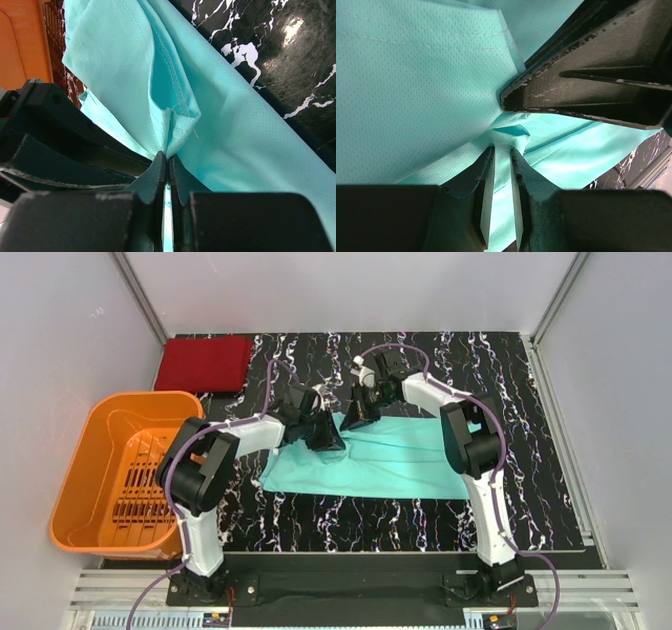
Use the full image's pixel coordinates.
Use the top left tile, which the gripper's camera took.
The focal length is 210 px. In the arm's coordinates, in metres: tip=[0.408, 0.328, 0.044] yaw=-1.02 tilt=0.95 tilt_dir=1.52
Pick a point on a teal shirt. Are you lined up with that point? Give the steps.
Teal shirt: pixel (247, 141)
Going straight down, the gripper lands at: (182, 148)
Gap right in the picture ≈ 0.046 m
Gap up in the picture ≈ 0.019 m
Picture right, in the arm's axes = (cos(yaw), sin(yaw)) = (cos(-1.02), sin(-1.02)) = (0.523, -0.852)
Picture up, in the arm's axes = (-sin(yaw), cos(yaw)) = (0.852, 0.523)
Move = gap right × picture right + gap up × picture up = 0.046 × (0.523, -0.852) + 0.019 × (0.852, 0.523) = (0.040, -0.029) m
Goal = tip + move = (0.408, 0.328) + (0.040, -0.029) = (0.448, 0.299) m
Distance to move = √(0.040² + (-0.029)²) = 0.049 m
Lined up (within 0.02 m)? 0.049 ≥ 0.02, so no
